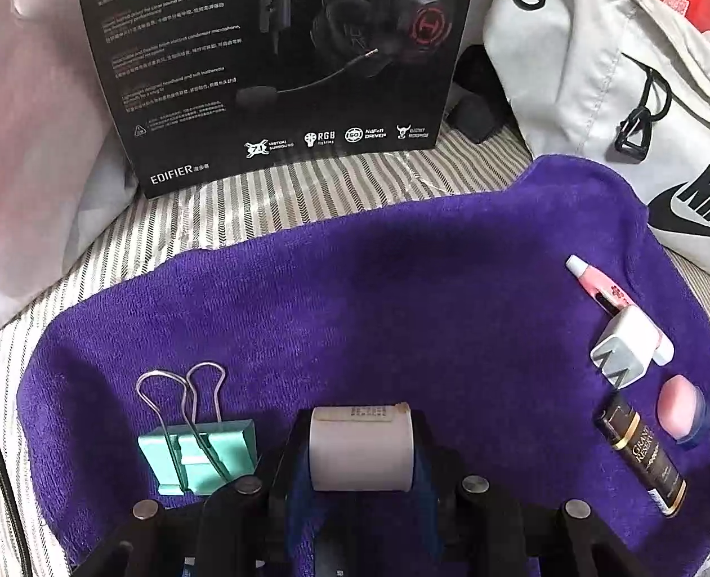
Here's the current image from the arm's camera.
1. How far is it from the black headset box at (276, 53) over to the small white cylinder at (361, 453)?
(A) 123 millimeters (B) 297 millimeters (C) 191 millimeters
C
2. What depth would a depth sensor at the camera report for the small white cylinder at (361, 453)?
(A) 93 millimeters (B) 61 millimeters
A
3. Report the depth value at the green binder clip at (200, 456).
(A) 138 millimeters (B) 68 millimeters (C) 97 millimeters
C
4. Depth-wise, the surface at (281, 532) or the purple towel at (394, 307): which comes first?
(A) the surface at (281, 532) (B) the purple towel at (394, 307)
A
